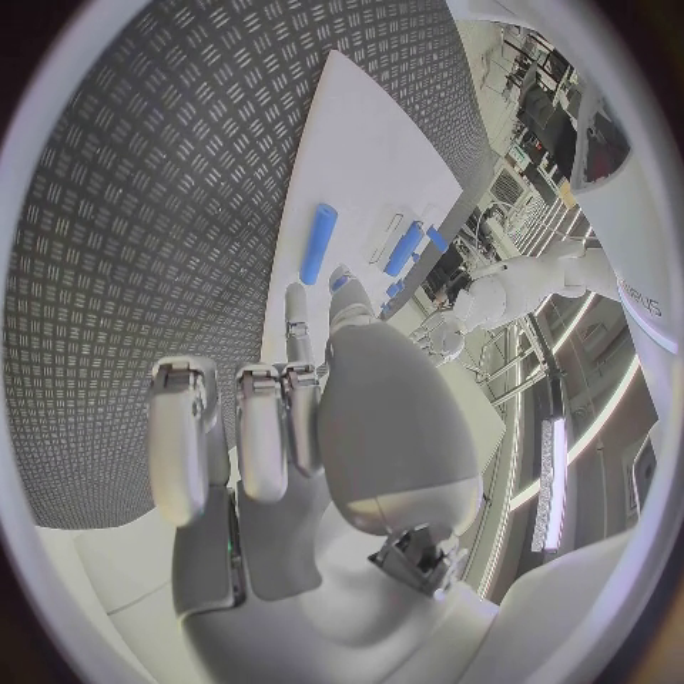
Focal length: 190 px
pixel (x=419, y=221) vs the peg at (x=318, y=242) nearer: peg at (x=318, y=242)
